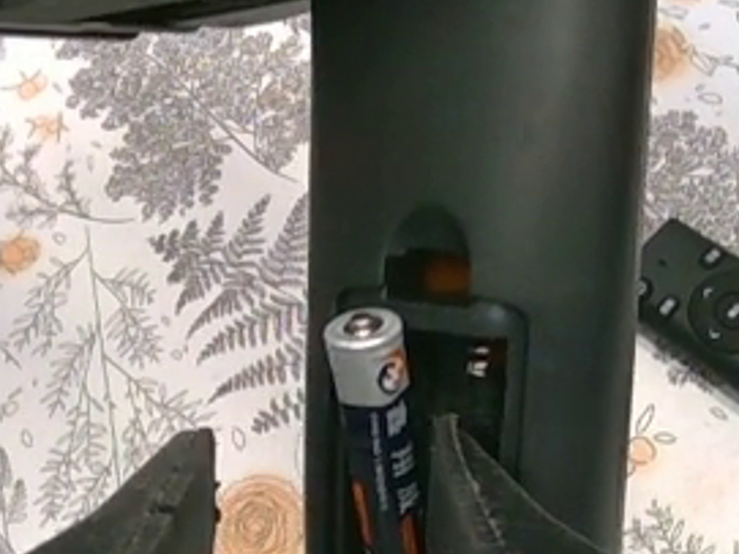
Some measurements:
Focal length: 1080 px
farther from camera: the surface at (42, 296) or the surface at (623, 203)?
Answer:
the surface at (42, 296)
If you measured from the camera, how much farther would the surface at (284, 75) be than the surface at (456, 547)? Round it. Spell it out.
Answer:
fourteen inches
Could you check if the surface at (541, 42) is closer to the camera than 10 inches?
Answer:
yes
